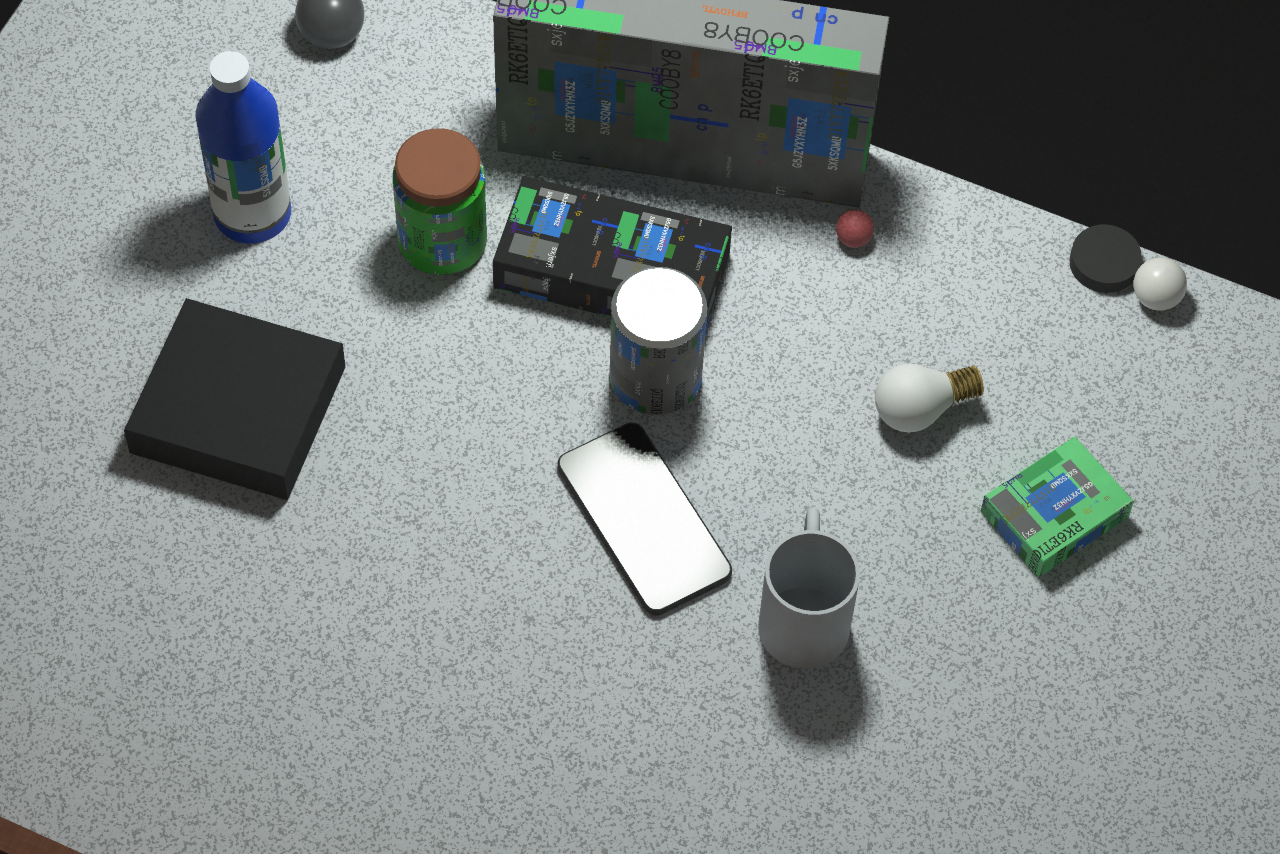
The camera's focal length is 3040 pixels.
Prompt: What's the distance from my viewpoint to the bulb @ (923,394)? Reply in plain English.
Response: The picture puts the bulb @ (923,394) at a depth of 2.38m.

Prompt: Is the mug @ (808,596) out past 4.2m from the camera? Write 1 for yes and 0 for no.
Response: 0

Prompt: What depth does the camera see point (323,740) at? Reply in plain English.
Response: From the lens, point (323,740) is about 2.27m away.

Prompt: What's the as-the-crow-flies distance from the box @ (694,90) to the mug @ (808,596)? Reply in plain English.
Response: The estimated distance from the mug @ (808,596) to the box @ (694,90) is 0.42m.

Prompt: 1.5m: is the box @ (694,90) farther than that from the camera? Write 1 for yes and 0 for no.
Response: 1

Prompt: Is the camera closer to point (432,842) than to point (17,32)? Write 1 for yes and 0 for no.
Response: 1

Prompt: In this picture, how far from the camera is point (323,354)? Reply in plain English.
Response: The picture puts point (323,354) at a depth of 2.40m.

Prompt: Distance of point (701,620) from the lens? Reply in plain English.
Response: Seen from the camera, point (701,620) lies at a depth of 2.33m.

